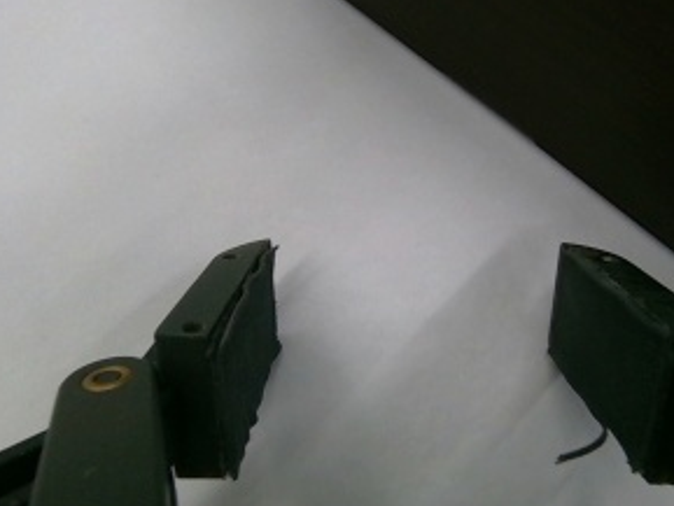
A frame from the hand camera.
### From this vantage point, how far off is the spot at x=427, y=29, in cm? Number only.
12.7

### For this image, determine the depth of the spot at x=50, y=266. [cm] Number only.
12.6

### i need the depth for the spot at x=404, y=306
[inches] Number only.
4.6

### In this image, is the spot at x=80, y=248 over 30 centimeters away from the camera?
No

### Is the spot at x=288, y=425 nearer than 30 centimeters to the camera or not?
Yes

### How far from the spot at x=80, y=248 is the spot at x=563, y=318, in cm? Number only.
11.1

